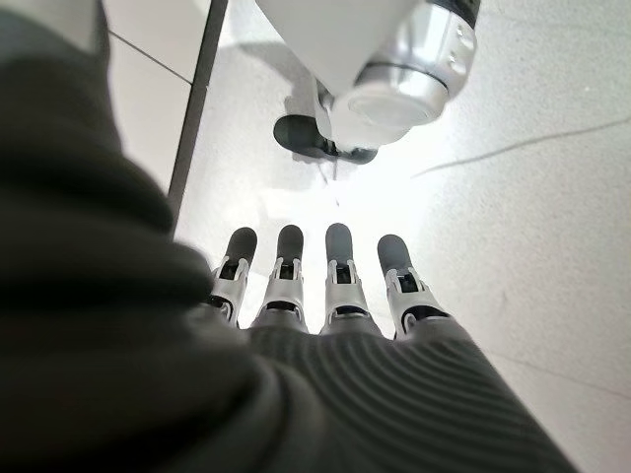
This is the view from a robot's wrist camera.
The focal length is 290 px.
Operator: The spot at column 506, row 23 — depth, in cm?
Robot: 45.5 cm
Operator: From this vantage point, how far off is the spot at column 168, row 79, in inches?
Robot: 15.6 in
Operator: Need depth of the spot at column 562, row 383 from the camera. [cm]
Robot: 50.6 cm
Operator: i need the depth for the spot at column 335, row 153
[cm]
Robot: 48.9 cm
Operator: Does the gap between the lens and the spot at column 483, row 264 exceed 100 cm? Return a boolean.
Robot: False
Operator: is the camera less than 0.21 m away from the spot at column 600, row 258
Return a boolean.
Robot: False
